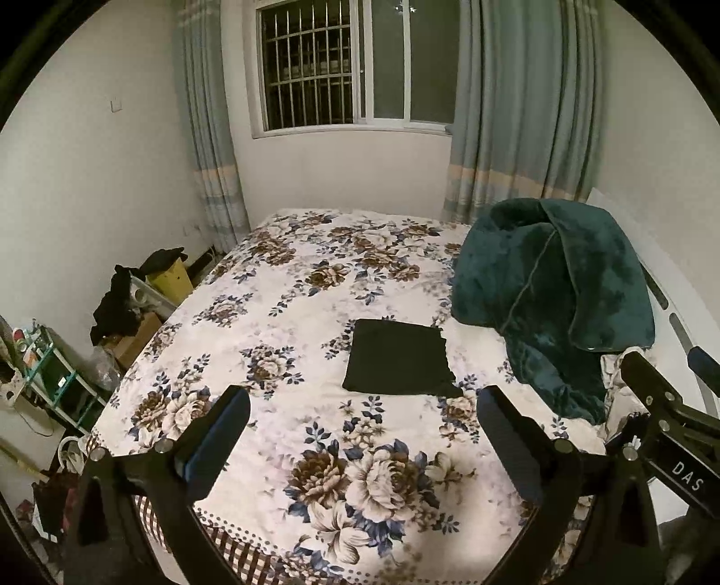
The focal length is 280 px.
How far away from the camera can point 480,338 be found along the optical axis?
2.738 feet

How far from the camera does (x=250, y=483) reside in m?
0.522

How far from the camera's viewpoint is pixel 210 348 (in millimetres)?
816

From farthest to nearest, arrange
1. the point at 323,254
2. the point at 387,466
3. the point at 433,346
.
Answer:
the point at 323,254, the point at 433,346, the point at 387,466

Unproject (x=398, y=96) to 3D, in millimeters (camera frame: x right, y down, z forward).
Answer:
(226, -1214, 1257)

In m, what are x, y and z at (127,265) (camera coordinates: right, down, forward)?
(-1.546, -0.268, 1.345)

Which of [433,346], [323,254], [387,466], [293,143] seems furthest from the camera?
[293,143]

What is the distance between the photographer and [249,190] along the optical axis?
6.012 ft

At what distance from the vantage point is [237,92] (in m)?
1.310

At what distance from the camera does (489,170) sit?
1266mm

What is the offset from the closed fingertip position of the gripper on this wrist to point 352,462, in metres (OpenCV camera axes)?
(-0.016, 0.330, 0.440)

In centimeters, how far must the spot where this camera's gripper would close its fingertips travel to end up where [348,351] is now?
69.5

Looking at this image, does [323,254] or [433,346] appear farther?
[323,254]

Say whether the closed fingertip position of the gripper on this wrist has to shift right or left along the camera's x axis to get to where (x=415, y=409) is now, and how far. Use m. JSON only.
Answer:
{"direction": "right", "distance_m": 0.146}

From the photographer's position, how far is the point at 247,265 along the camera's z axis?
1.161 meters

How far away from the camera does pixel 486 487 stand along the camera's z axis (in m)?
0.499

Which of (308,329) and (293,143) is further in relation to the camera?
(293,143)

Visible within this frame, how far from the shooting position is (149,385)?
696 millimetres

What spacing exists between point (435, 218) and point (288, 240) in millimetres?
882

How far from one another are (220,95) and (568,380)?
7.711ft

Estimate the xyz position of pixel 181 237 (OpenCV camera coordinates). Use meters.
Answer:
(-1.376, -0.527, 1.777)

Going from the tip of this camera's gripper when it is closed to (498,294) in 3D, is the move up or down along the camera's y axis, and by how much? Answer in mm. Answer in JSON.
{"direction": "up", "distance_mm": 69}

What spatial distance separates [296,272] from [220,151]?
1.236m

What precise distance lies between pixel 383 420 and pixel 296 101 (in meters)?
1.943

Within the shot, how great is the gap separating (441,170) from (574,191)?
80.5 cm

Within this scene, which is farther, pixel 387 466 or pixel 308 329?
pixel 308 329

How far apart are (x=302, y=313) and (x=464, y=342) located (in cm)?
54.3
